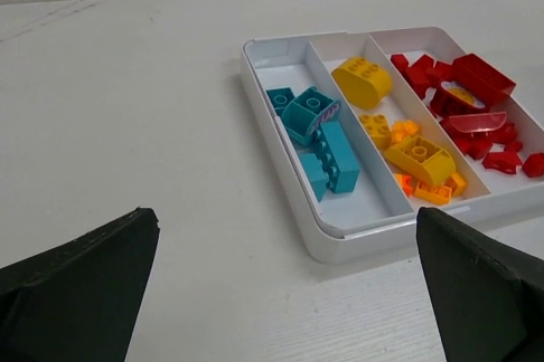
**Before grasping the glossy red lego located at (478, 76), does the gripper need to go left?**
No

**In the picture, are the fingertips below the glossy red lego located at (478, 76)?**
Yes

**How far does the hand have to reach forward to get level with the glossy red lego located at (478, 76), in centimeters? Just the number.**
28.8

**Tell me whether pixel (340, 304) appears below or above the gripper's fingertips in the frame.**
Below

